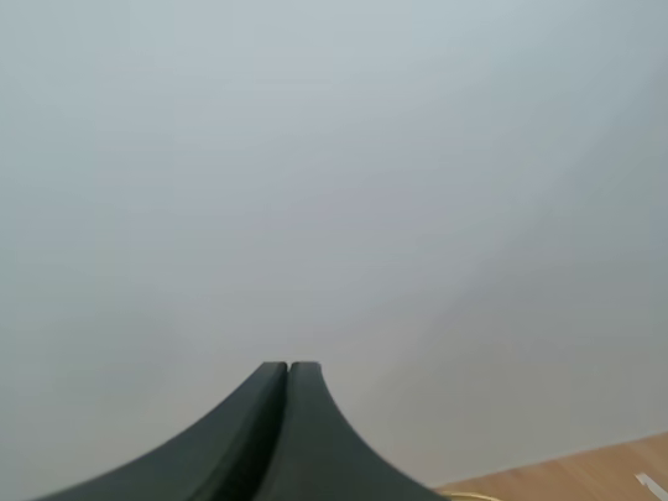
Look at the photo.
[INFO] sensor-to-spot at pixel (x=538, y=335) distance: 524 mm
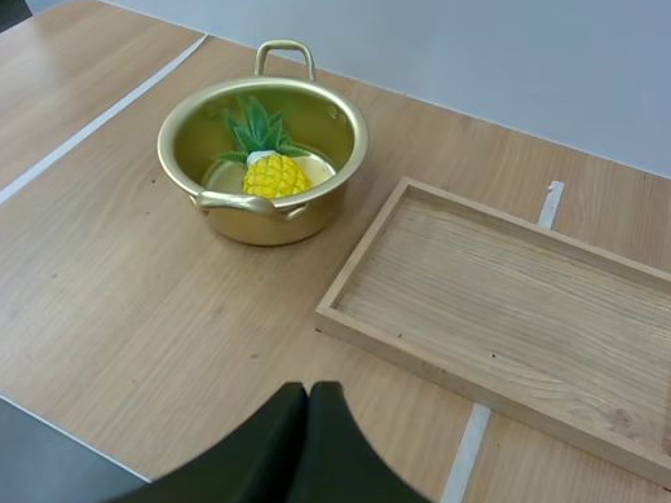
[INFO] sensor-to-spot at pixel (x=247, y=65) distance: 599 mm
